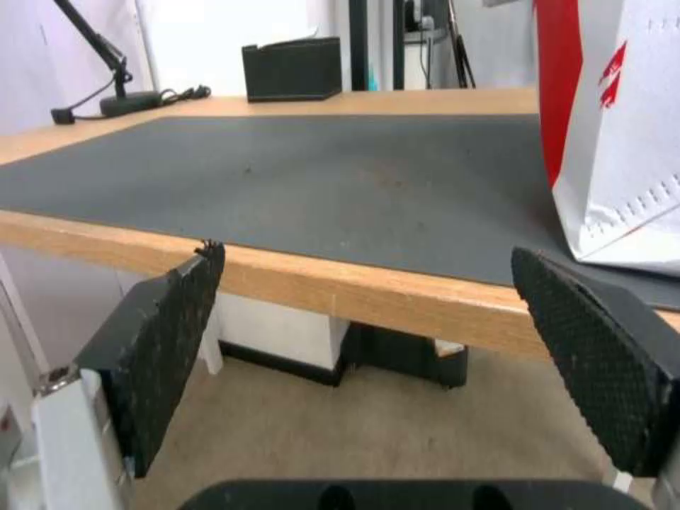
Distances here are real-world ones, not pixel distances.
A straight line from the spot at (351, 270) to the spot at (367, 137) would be 277 millimeters long.
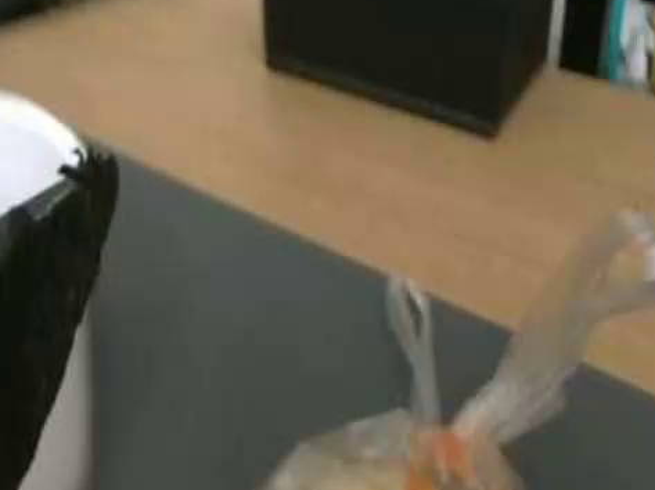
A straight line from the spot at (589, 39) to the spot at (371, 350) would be 451 millimeters long.
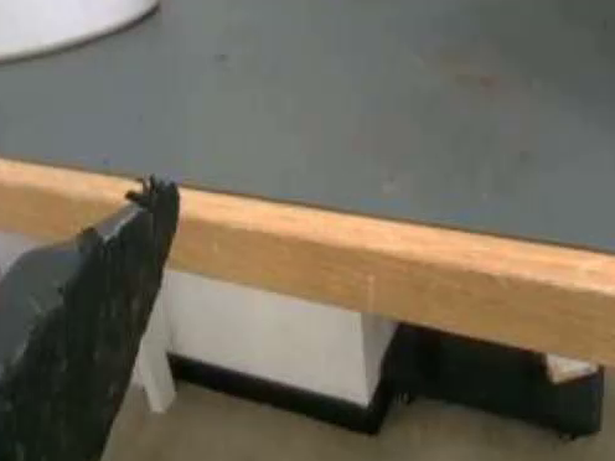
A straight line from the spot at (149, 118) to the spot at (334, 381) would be 965 millimeters long.
